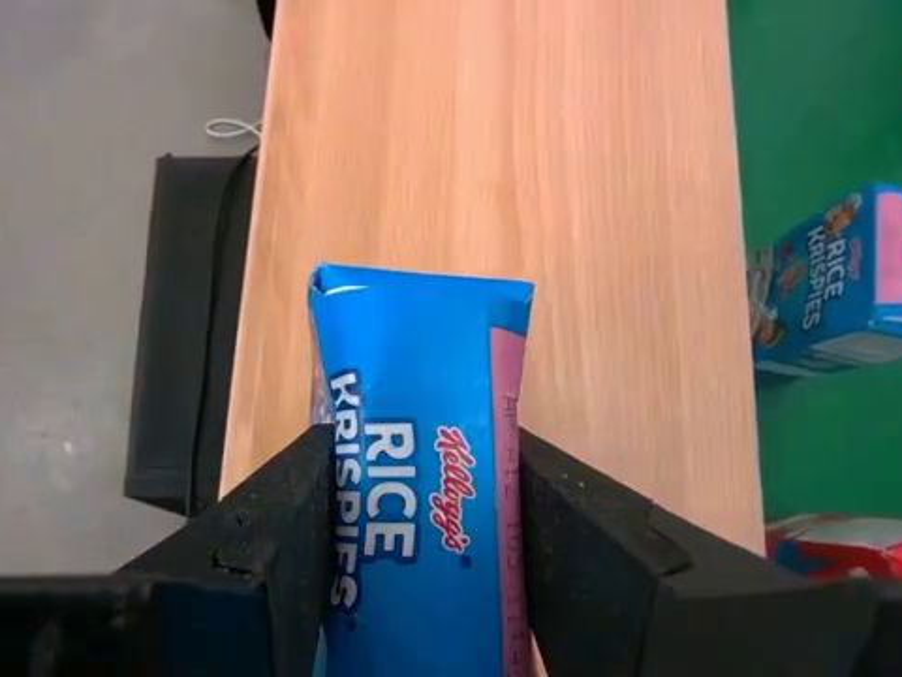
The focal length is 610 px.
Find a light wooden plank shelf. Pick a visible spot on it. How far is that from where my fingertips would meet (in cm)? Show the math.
Where the fingertips would meet: pixel (418, 450), depth ≈ 11.0 cm
Light wooden plank shelf: pixel (508, 188), depth ≈ 25.9 cm
Ahead = object depth - fingertip depth = 25.9 - 11.0 = 14.9 cm
Right of the fingertips ≈ 5.2 cm
Down from the fingertips ≈ -8.5 cm
Total distance = √(ahead² + right² + down²) = √(14.9² + 5.2² + (-8.5)²) = 17.9 cm
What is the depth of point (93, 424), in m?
1.226
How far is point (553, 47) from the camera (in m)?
0.274
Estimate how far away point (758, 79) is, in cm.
42.9
